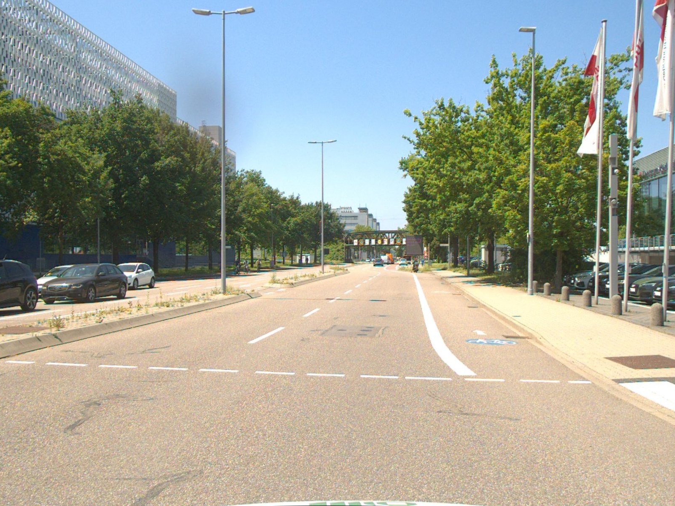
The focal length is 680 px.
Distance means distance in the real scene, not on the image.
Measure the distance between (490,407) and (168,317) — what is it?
429 inches

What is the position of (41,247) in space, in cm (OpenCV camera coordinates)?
(-2716, -50, 6197)

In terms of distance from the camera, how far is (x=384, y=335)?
14.1m

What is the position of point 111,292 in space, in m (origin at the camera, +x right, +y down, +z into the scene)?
(-8.86, 1.47, 26.58)

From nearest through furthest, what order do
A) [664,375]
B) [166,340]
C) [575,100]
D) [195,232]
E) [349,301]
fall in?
[664,375]
[166,340]
[349,301]
[575,100]
[195,232]

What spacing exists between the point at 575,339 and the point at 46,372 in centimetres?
936

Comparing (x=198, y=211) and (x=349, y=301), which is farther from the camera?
(x=198, y=211)

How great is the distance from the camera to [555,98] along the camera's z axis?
35.9 m

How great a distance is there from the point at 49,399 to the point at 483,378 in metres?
5.28

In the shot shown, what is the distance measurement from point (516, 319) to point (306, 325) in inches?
208

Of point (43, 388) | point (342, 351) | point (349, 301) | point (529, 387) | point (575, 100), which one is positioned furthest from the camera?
point (575, 100)

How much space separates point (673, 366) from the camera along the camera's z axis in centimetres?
976

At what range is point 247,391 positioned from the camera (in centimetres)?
777

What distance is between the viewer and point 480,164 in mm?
38562

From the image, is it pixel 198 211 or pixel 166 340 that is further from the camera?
pixel 198 211

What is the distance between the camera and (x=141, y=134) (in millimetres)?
63452

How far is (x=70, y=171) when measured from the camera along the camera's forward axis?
4281 cm

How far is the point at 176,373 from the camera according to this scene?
887 cm

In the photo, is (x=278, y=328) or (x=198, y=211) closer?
(x=278, y=328)

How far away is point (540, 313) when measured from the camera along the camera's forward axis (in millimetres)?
18604

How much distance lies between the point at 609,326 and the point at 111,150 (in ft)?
175

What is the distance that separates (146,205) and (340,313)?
1727 inches

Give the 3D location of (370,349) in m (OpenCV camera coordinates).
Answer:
(0.56, 1.57, 11.64)
